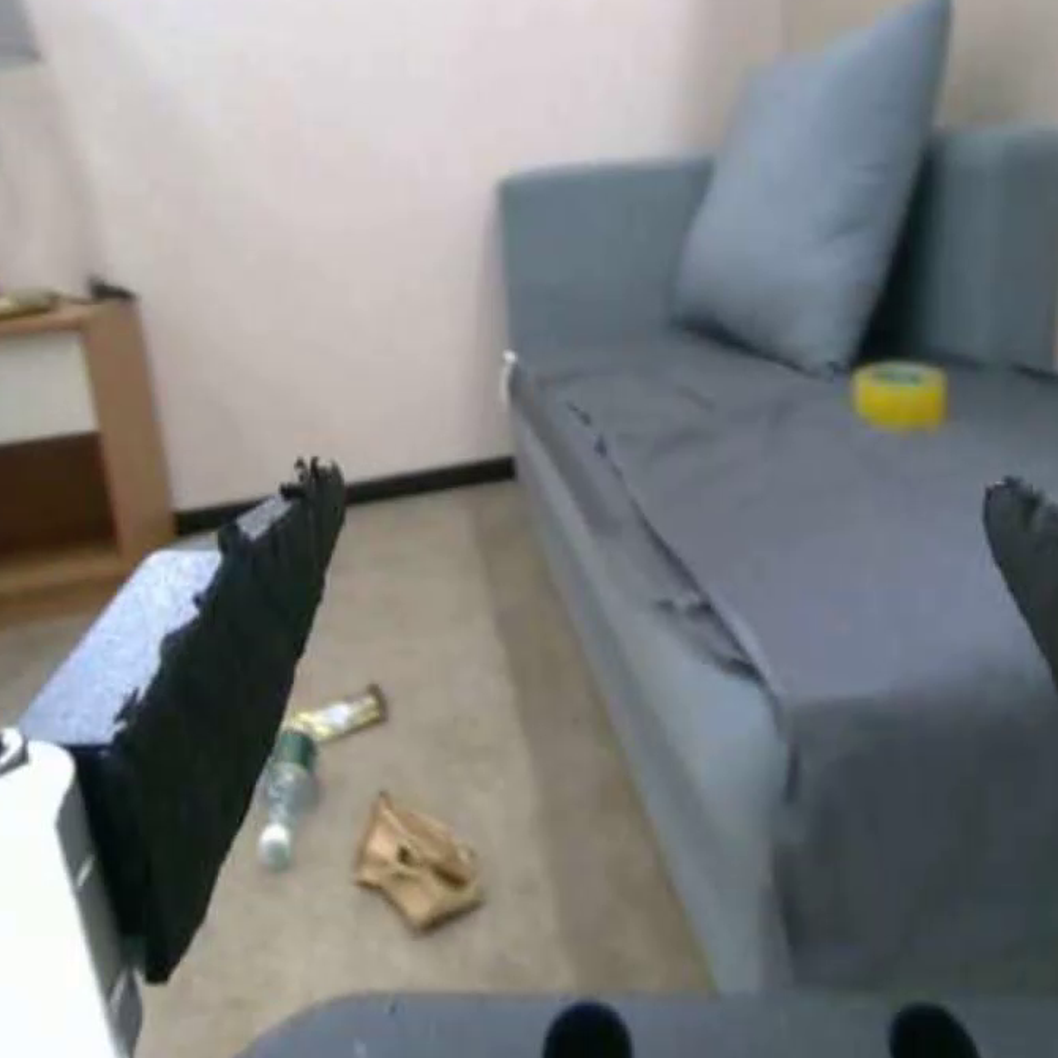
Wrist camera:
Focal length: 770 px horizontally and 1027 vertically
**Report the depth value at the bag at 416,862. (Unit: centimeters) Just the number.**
86

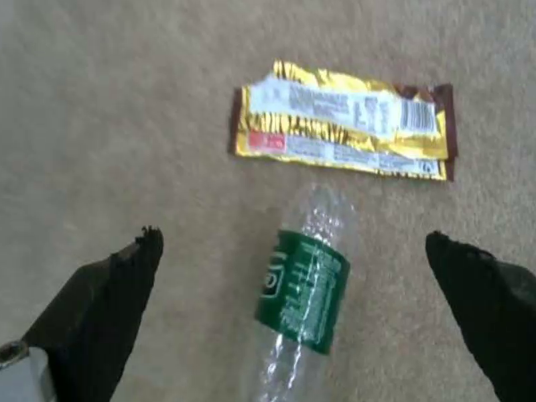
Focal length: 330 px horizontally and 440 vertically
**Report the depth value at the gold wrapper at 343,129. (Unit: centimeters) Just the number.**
32

